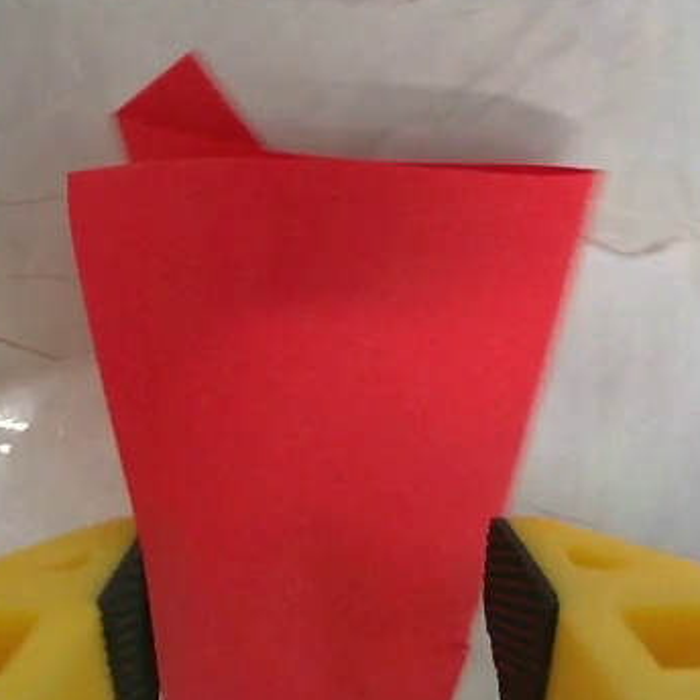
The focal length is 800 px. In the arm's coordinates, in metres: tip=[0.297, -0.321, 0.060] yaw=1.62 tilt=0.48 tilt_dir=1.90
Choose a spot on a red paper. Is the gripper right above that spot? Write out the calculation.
Red paper: at (324, 328)
Going straight down, the gripper lands at: (216, 410)
Error right in the picture ≈ 0.018 m
Error up in the picture ≈ 0.011 m
Picture right, in the arm's axes = (cos(yaw), sin(yaw)) = (cos(1.62), sin(1.62)) = (-0.049, 0.999)
Picture up, in the arm's axes = (-sin(yaw), cos(yaw)) = (-0.999, -0.049)
Move = error right × picture right + error up × picture up = 0.018 × (-0.049, 0.999) + 0.011 × (-0.999, -0.049) = (-0.012, 0.017) m
Target = tip + move = (0.297, -0.321) + (-0.012, 0.017) = (0.285, -0.304) m
Distance to move = √((-0.012)² + 0.017²) = 0.021 m
Lined up (within 0.02 m)? 0.021 ≥ 0.02, so no
